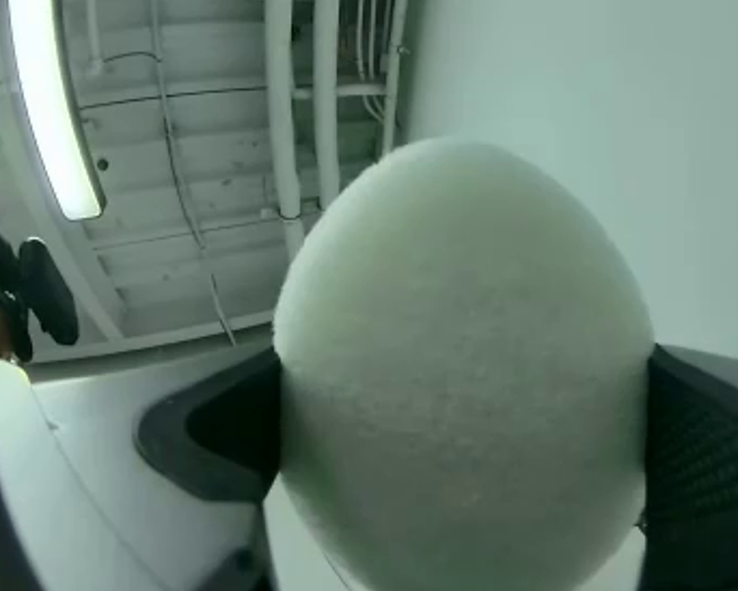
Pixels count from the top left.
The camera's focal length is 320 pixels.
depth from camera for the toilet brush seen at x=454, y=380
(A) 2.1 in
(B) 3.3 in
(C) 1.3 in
(B) 3.3 in
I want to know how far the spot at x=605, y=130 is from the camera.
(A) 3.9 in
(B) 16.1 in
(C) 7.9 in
(B) 16.1 in
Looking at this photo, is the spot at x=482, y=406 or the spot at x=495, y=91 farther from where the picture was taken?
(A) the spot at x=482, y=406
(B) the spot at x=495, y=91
(B) the spot at x=495, y=91
